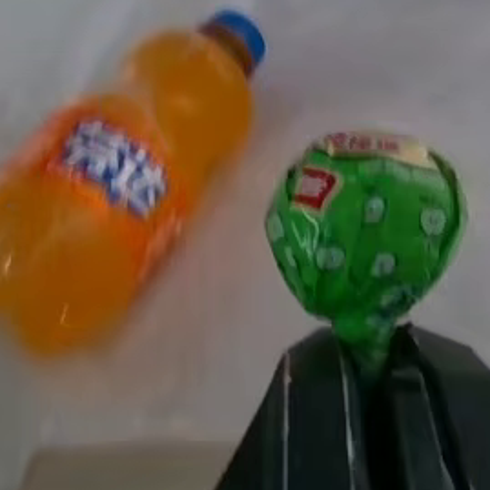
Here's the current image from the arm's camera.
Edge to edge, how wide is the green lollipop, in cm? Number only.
2.3
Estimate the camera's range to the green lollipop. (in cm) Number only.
8.2
